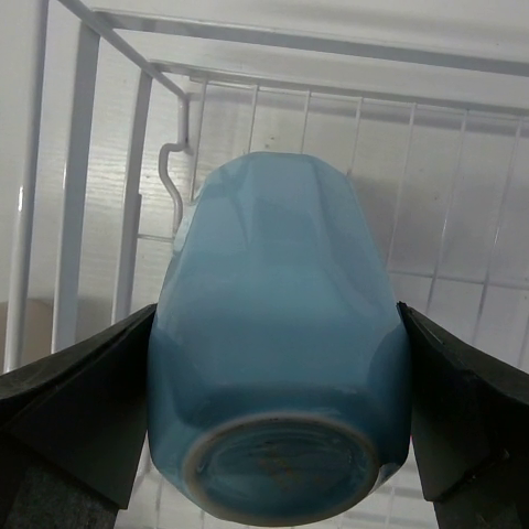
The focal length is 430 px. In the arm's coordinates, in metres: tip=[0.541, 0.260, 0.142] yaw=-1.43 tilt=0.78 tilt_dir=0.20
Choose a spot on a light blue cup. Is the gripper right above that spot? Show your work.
Light blue cup: at (280, 413)
Spot straight below the gripper: (279, 315)
Error right in the picture ≈ 0.006 m
Error up in the picture ≈ -0.007 m
Picture right, in the arm's axes = (cos(yaw), sin(yaw)) = (cos(-1.43), sin(-1.43)) = (0.140, -0.990)
Picture up, in the arm's axes = (-sin(yaw), cos(yaw)) = (0.990, 0.140)
Move = error right × picture right + error up × picture up = 0.006 × (0.140, -0.990) + (-0.007) × (0.990, 0.140) = (-0.006, -0.007) m
Target = tip + move = (0.541, 0.260) + (-0.006, -0.007) = (0.535, 0.253) m
Distance to move = √((-0.006)² + (-0.007)²) = 0.009 m
Lined up (within 0.02 m)? 0.009 < 0.02, so yes
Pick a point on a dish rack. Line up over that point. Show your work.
Dish rack: at (500, 206)
Spot straight below the gripper: (279, 315)
Error right in the picture ≈ 0.119 m
Error up in the picture ≈ 0.041 m
Picture right, in the arm's axes = (cos(yaw), sin(yaw)) = (cos(-1.43), sin(-1.43)) = (0.140, -0.990)
Picture up, in the arm's axes = (-sin(yaw), cos(yaw)) = (0.990, 0.140)
Move = error right × picture right + error up × picture up = 0.119 × (0.140, -0.990) + 0.041 × (0.990, 0.140) = (0.057, -0.112) m
Target = tip + move = (0.541, 0.260) + (0.057, -0.112) = (0.598, 0.148) m
Distance to move = √(0.057² + (-0.112)²) = 0.126 m
Lined up before the move (within 0.02 m)? 0.126 ≥ 0.02, so no
